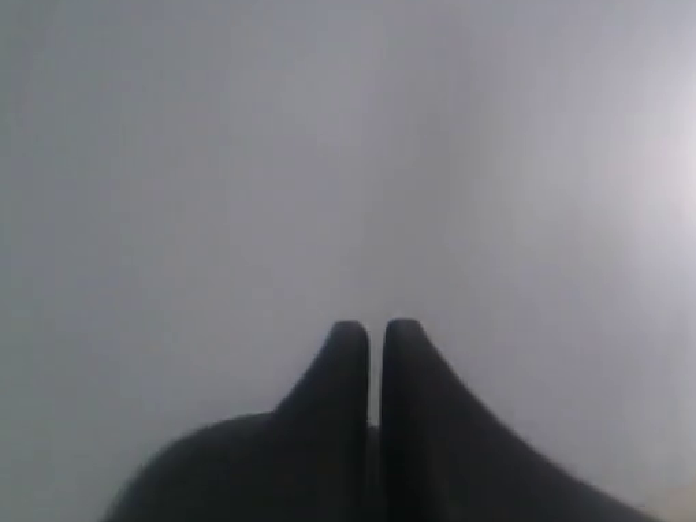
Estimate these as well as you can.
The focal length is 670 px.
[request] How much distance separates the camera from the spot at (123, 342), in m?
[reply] 0.707 meters
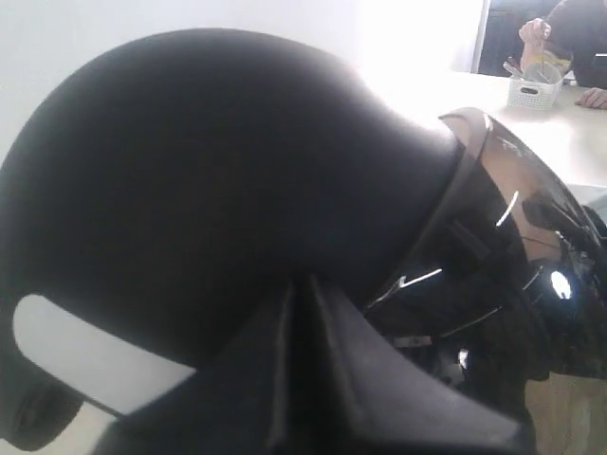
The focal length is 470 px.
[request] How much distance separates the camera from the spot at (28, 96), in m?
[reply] 0.521 meters
